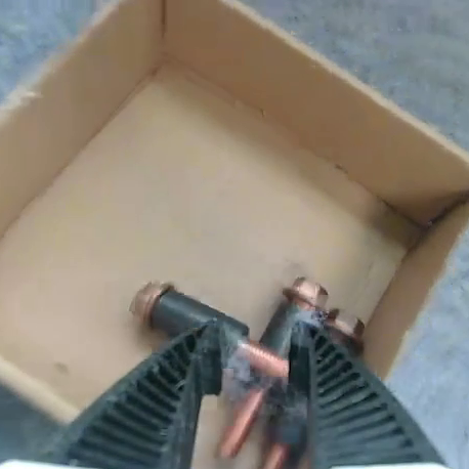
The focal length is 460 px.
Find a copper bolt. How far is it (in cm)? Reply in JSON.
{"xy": [232, 440], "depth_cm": 17.7}
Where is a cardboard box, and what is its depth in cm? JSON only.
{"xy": [192, 151], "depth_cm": 21.5}
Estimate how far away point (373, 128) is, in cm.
18.8
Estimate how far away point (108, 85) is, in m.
0.191
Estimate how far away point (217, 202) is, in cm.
20.9
